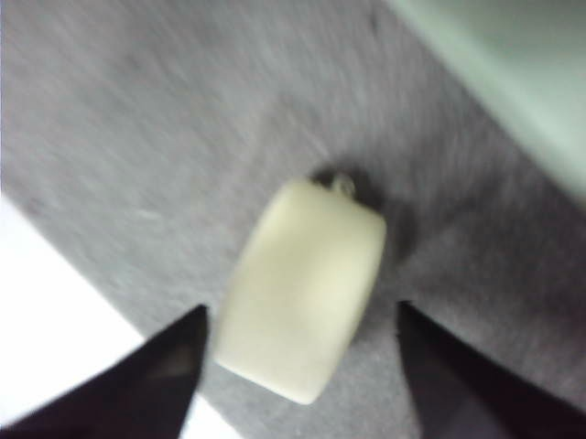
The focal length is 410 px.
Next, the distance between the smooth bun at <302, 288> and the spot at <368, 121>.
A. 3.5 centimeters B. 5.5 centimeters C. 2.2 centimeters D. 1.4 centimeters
B. 5.5 centimeters
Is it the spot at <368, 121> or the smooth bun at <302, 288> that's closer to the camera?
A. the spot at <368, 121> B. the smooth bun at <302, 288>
B. the smooth bun at <302, 288>
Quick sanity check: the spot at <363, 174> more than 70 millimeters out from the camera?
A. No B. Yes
B. Yes
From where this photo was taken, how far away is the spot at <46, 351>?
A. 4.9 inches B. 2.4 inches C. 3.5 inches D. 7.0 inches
D. 7.0 inches
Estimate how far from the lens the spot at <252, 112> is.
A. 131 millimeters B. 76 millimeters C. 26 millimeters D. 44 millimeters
A. 131 millimeters
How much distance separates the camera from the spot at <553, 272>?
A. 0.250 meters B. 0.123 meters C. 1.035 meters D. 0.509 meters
B. 0.123 meters
